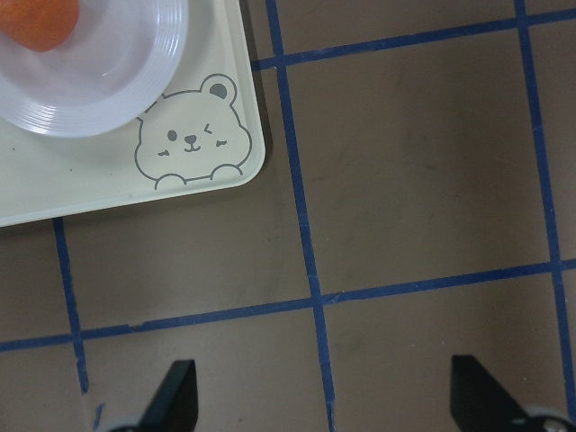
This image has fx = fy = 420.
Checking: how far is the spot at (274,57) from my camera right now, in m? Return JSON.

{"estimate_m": 0.409}

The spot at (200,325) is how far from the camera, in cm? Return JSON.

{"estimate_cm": 42.3}

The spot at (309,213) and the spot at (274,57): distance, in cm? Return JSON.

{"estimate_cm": 15.7}

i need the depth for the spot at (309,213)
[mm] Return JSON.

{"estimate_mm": 416}

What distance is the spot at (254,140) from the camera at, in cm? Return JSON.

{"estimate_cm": 41.2}

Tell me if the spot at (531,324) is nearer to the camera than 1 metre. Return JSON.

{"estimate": true}

